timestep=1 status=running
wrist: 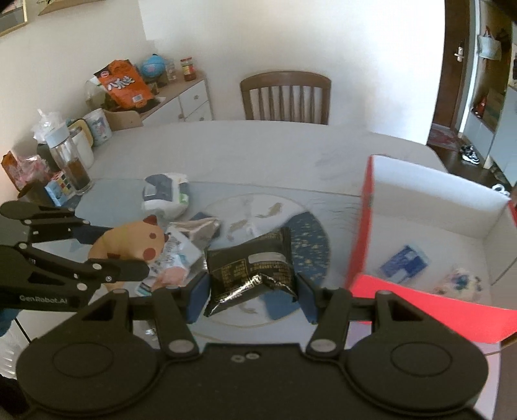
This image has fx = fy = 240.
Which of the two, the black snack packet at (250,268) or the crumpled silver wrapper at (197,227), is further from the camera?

crumpled silver wrapper

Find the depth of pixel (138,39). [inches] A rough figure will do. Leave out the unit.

39

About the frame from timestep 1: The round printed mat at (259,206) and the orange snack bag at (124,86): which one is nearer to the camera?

round printed mat

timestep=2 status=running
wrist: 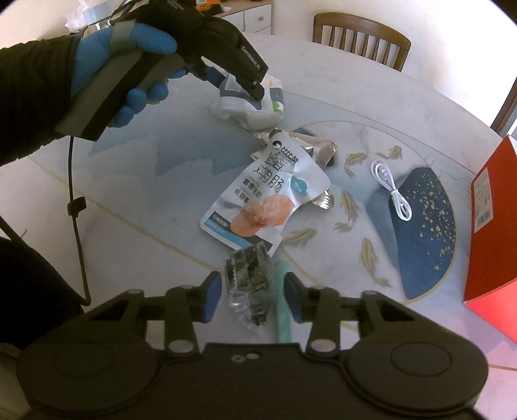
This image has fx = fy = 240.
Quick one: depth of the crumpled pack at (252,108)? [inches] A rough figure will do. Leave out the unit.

10

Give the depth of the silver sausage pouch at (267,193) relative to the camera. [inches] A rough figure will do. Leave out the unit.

8

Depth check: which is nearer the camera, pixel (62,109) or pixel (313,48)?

pixel (62,109)

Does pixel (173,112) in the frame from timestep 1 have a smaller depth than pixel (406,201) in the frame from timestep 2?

no

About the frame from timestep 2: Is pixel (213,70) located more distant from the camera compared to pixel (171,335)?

yes

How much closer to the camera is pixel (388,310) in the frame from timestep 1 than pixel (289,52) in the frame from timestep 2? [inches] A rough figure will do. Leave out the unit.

14

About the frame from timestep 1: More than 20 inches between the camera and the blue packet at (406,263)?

no

